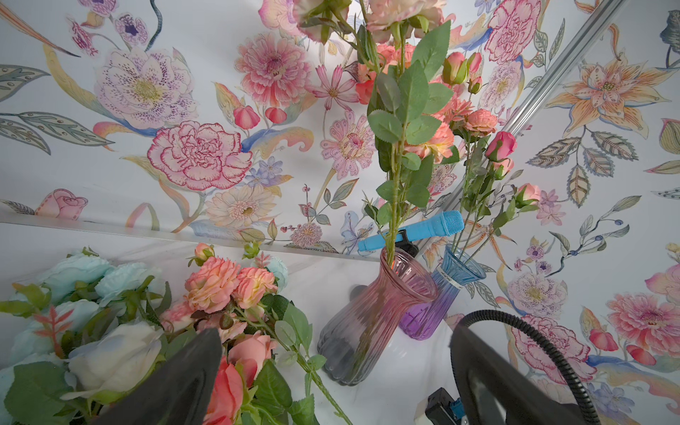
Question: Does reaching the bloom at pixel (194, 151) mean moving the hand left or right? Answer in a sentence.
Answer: To bring the tool in line with the bloom at pixel (194, 151), nudge it left.

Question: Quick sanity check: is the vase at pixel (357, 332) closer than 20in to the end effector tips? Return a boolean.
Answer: true

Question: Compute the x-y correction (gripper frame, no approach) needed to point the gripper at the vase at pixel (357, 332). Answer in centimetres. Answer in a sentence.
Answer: Aligning the claw with the vase at pixel (357, 332) in the tool frame takes 3.2cm to the right and 24.2cm down.

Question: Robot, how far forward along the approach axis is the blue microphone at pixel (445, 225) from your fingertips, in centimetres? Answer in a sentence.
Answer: The along-axis distance from the fingertips to the blue microphone at pixel (445, 225) works out to 34.2cm.

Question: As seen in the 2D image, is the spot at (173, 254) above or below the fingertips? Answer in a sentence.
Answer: In the 2D image, the spot at (173, 254) is above the fingertips.

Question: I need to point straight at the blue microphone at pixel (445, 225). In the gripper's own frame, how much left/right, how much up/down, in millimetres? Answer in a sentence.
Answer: Aligning the claw with the blue microphone at pixel (445, 225) in the gripper's own frame takes 213mm to the right and 153mm down.

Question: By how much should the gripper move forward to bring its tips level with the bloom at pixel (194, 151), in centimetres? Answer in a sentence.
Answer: Ignoring sideways offset, the bloom at pixel (194, 151) is ahead of the fingertips along the gripper's axis by 35.2cm.

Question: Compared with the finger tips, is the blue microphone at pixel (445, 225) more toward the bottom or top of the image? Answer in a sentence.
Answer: The blue microphone at pixel (445, 225) is nearer the top of the image than the finger tips.

